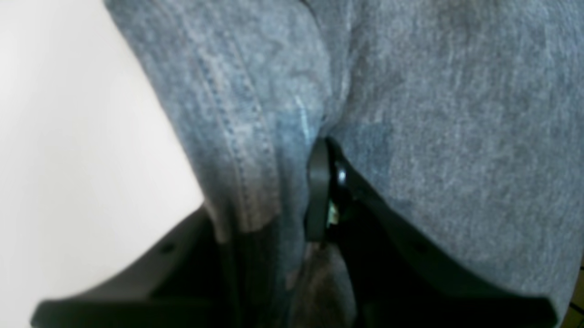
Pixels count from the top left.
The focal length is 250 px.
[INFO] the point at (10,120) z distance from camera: 3.9 in.
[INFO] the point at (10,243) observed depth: 4.3 in.
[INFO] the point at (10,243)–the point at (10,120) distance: 2.2 in.
